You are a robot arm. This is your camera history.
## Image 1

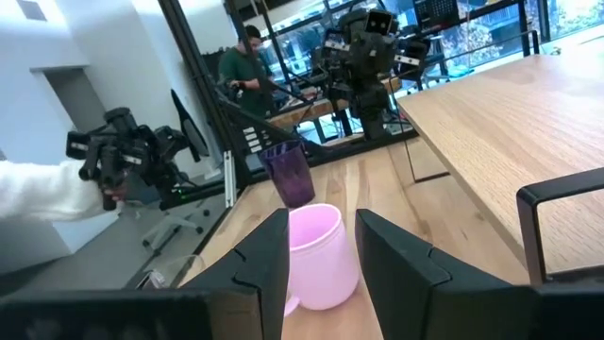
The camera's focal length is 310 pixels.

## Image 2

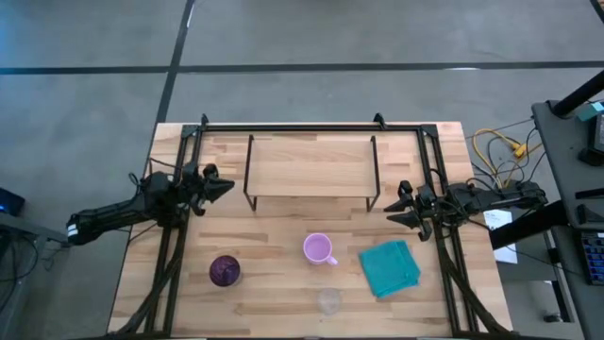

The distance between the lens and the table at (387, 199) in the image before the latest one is 508 mm.
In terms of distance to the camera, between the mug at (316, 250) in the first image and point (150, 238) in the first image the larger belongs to point (150, 238) in the first image.
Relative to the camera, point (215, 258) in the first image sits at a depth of 524 mm.
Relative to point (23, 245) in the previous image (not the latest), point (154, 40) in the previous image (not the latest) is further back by 721 mm.
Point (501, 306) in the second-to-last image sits 45 mm from the camera.
